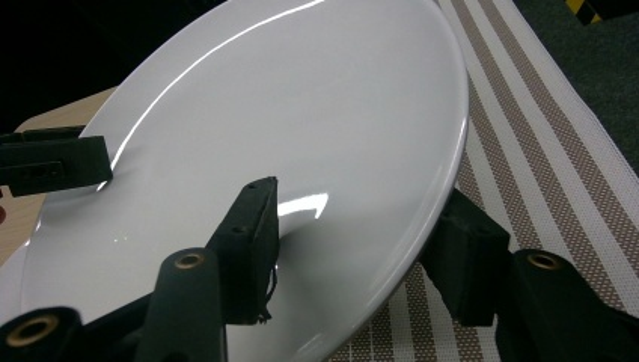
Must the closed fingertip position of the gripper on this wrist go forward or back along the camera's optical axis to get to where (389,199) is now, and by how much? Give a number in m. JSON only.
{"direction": "back", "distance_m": 0.029}

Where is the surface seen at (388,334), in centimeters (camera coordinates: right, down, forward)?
(4.0, 8.8, 18.8)

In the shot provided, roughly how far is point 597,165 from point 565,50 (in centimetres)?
110.4

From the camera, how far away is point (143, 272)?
0.117 metres

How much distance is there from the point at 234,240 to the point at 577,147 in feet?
0.768

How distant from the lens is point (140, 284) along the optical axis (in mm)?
113

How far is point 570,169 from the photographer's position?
20.3 cm

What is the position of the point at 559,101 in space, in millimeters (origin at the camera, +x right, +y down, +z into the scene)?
(172, -56, 232)

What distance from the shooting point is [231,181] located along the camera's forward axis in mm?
129

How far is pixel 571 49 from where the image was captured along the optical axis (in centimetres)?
102.1

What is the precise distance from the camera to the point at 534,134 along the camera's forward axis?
8.86 inches

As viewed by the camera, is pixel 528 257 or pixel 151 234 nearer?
pixel 528 257

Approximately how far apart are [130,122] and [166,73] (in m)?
0.036

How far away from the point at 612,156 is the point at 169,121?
0.856 ft

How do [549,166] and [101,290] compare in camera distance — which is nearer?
[101,290]

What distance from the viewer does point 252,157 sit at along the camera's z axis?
0.130 meters

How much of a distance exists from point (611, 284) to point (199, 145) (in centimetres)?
21.6

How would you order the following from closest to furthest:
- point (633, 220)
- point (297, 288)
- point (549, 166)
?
1. point (297, 288)
2. point (633, 220)
3. point (549, 166)

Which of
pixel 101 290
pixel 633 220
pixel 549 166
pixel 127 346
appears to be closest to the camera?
pixel 127 346

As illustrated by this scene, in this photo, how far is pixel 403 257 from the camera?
74mm

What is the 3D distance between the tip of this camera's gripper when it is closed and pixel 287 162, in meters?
0.024

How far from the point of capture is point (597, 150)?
0.203 metres

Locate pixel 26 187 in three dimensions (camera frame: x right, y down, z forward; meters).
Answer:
(-0.134, 0.003, 0.148)

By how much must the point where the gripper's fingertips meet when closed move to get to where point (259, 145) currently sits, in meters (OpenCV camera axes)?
(-0.032, -0.021, 0.019)

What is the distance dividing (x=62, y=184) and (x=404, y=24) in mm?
166

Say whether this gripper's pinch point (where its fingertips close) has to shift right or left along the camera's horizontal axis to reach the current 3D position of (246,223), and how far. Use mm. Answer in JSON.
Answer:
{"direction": "left", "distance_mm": 25}

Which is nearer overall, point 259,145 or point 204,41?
point 259,145
